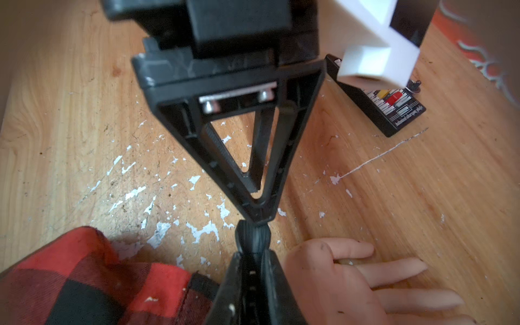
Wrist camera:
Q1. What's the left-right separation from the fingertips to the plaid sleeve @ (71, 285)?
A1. 11.3 centimeters to the left.

